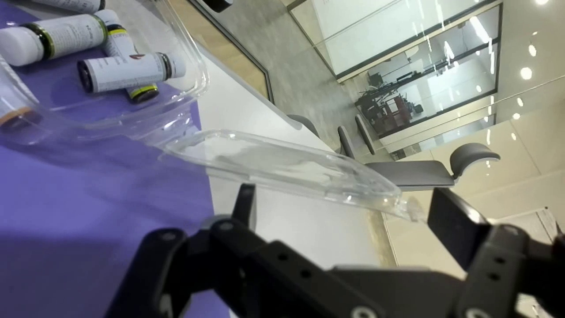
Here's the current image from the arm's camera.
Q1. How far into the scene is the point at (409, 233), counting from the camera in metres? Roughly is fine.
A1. 4.1 metres or so.

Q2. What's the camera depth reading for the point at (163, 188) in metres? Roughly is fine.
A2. Close to 0.3 metres.

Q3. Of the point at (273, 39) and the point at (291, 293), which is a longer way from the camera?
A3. The point at (273, 39) is further away.

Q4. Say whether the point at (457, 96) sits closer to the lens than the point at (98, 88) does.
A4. Nope

